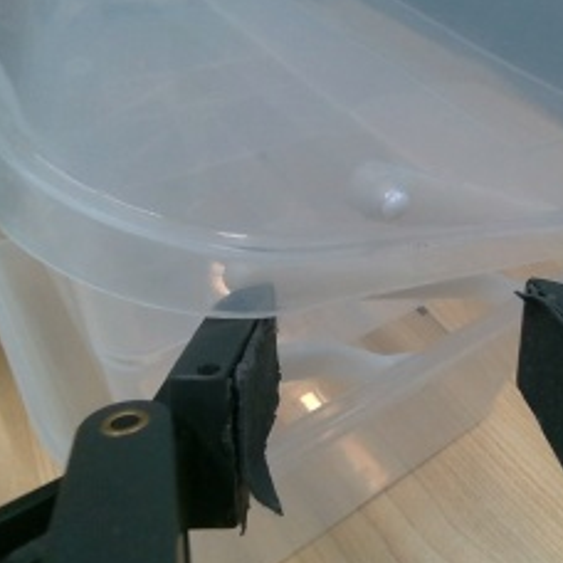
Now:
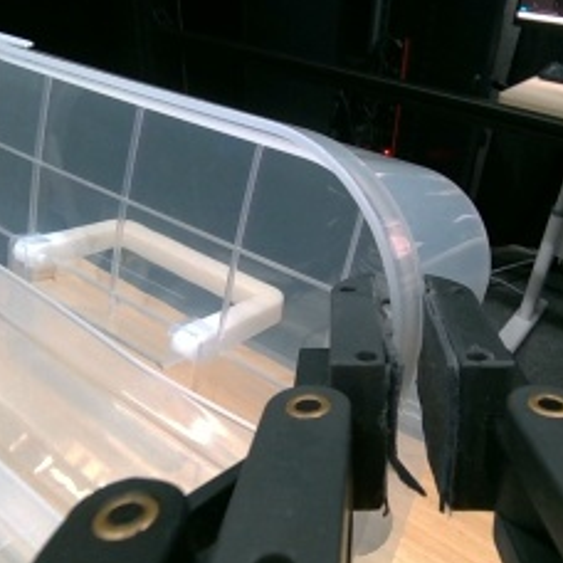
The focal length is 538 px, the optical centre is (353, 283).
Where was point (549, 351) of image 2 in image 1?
out of view
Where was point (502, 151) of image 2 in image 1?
out of view
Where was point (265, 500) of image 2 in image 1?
on the gripper
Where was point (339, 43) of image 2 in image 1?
out of view
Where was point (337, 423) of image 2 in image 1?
on the gripper
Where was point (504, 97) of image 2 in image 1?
out of view
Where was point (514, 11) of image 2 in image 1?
out of view
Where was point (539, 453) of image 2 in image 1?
on the gripper
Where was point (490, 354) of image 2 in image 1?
on the gripper
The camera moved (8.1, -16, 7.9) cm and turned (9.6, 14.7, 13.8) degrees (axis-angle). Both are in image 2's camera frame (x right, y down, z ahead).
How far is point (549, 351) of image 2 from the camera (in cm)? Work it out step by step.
In image 1: out of view, so can't triangulate
Estimated depth ~ 154.5 cm
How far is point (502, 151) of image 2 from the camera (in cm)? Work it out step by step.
In image 1: out of view, so can't triangulate
Estimated depth ~ 175.5 cm
